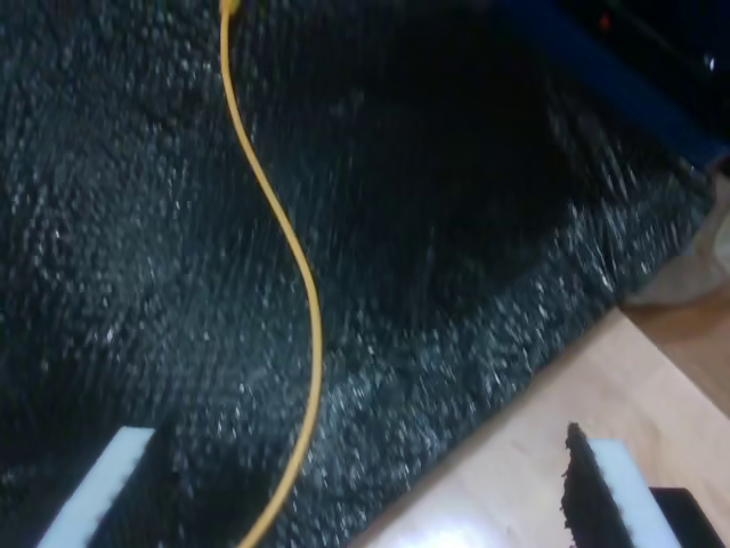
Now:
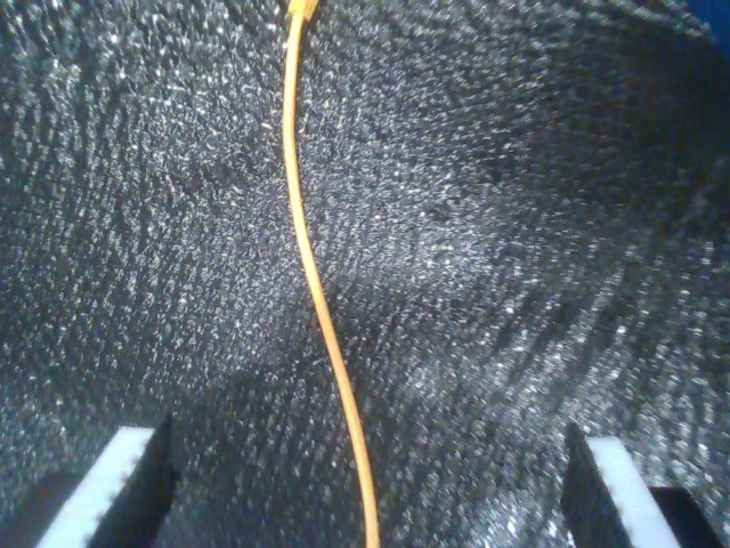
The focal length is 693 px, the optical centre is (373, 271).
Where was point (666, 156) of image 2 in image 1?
[472, 72]
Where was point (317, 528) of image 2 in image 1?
[276, 305]
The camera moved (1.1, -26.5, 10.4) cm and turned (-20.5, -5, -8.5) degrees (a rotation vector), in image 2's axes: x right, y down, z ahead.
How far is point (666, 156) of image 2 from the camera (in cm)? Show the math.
Same point in image 1: (472, 72)
Lens distortion: small
Without the rotation = (472, 72) rotated by (20.5, 5, 8.5) degrees = (616, -222)
Disparity in y = -222 - 156 = -378 px
Pixels from centre = -222 - 271 = -493 px
Depth = (focal length · move down - pixels from centre · move ahead) / disparity = (693 · (-26.5) - (-493) · 10.4) / (-378) = (-18364.5 - (-5127.2)) / (-378) = -13237.3 / (-378) = 35.0 cm
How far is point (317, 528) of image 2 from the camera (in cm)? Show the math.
Same point in image 1: (276, 305)
Lens distortion: small
Without the rotation = (276, 305) rotated by (20.5, 5, 8.5) degrees = (349, 40)
Disparity in y = 40 - 528 = -488 px
Pixels from centre = 40 - 271 = -231 px
Depth = (focal length · move down - pixels from centre · move ahead) / disparity = (693 · (-26.5) - (-231) · 10.4) / (-488) = (-18364.5 - (-2402.4)) / (-488) = -15962.1 / (-488) = 32.7 cm
